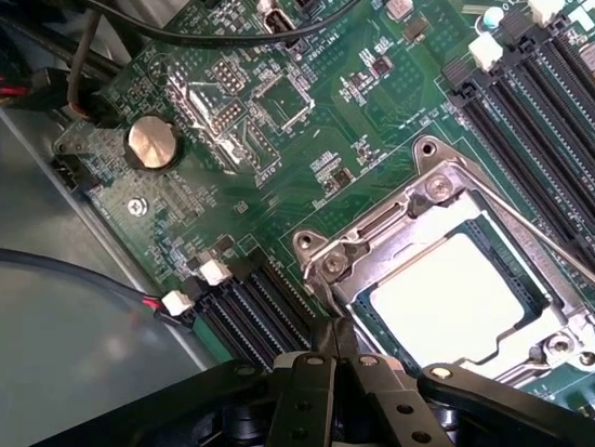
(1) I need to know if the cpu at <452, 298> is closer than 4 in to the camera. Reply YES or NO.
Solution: NO.
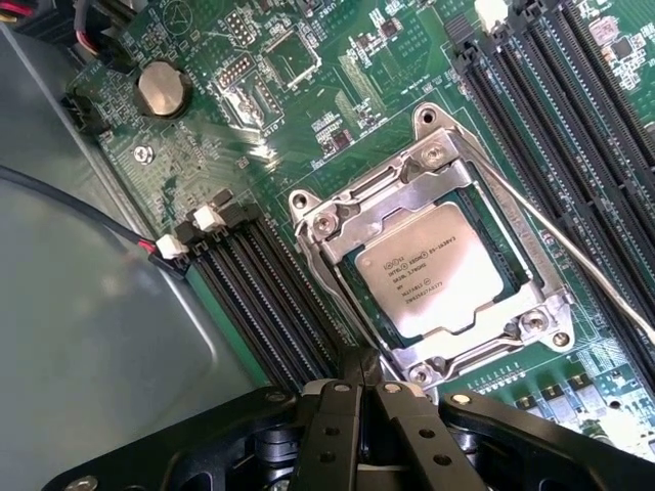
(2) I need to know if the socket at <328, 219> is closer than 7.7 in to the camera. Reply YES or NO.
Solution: YES.
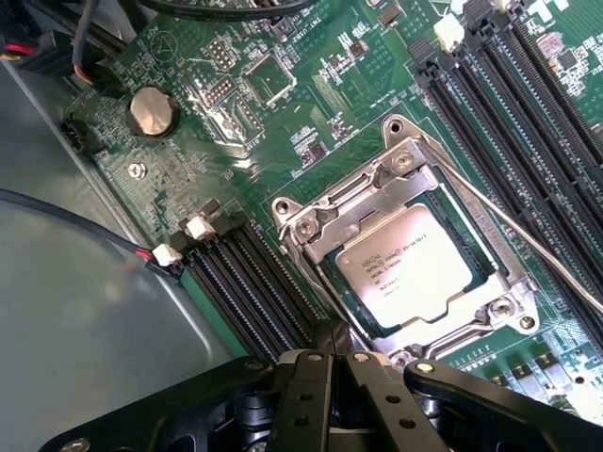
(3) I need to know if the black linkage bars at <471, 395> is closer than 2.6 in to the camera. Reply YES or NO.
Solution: NO.
